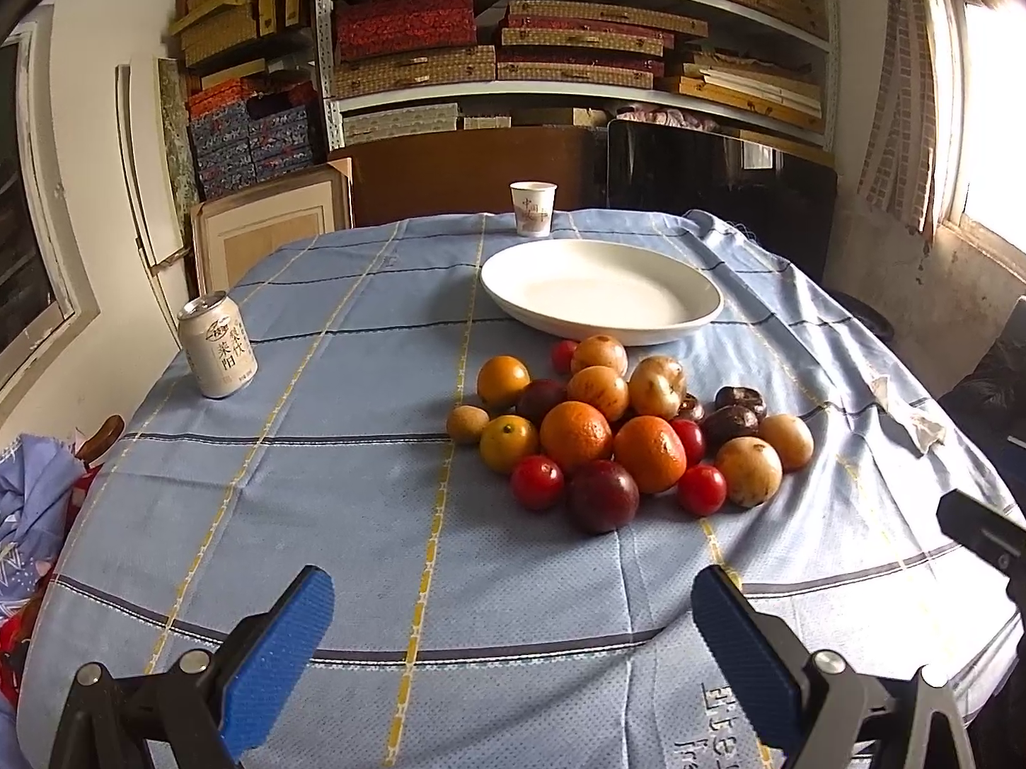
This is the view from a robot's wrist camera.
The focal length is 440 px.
[request] the tan fruit at (597, 387), width
[reply] Measured across, the tan fruit at (597, 387) comes to 3.7 cm.
[request] I want to know how far the blue cloth at (511, 715) is from the camera.
[reply] Measured from the camera, the blue cloth at (511, 715) is 15.4 cm away.
[request] So which is further, the tan fruit at (597, 387) or the white plate at (570, 288)?
[reply] For the tan fruit at (597, 387) versus the white plate at (570, 288), the deeper object is the white plate.
[request] How far is the can at (212, 332) from me, looking through this camera?
[reply] The camera sees the can at (212, 332) at a depth of 30.5 cm.
